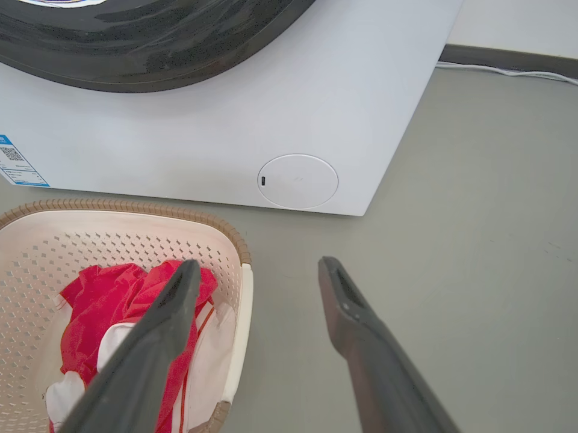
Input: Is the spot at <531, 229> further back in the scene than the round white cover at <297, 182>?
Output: yes
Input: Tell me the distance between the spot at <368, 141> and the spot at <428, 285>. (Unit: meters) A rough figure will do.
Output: 0.25 meters
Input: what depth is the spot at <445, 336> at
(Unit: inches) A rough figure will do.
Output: 17 inches
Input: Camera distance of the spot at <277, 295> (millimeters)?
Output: 435 millimeters
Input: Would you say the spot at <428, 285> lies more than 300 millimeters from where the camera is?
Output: yes
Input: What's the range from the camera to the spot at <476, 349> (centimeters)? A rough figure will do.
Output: 42 centimeters
